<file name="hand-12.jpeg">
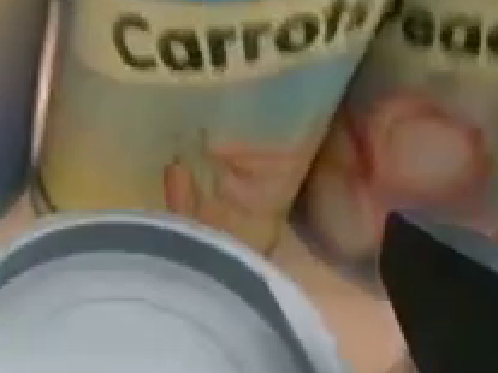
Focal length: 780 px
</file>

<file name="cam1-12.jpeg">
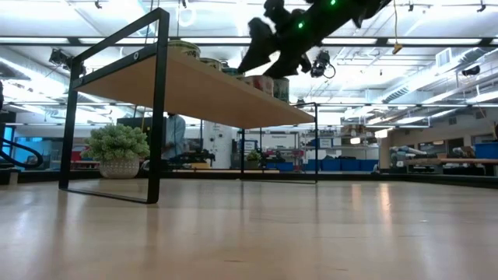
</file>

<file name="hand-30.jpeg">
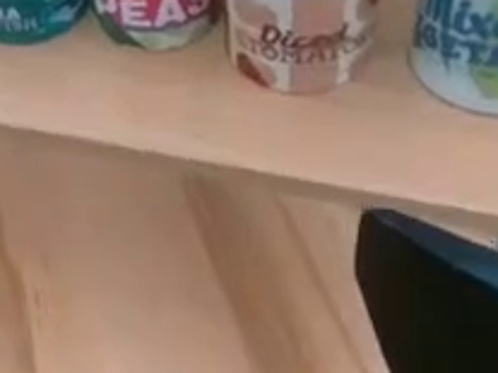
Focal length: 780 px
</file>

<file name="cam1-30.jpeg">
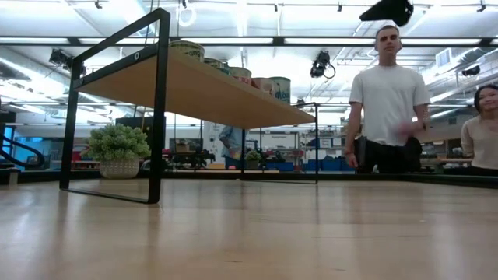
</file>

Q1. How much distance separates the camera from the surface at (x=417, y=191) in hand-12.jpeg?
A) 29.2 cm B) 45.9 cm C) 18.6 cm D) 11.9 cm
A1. C)

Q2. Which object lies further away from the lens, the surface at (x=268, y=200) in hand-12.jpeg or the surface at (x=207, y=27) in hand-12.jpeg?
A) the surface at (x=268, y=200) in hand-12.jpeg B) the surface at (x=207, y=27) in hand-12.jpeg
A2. A)

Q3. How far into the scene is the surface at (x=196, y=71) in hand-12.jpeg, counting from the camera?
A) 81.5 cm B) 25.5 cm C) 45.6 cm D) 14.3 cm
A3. D)

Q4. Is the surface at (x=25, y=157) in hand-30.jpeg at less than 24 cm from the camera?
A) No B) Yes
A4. A)

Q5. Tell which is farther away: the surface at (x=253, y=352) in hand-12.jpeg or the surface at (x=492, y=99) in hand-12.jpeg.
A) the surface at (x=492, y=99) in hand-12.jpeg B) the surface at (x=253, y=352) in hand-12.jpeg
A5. A)

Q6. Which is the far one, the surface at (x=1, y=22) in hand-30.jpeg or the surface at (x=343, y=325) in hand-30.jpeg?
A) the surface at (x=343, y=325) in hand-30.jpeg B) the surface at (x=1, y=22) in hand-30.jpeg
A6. A)

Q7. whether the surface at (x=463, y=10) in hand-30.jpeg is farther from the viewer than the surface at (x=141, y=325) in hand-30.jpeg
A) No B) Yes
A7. A)

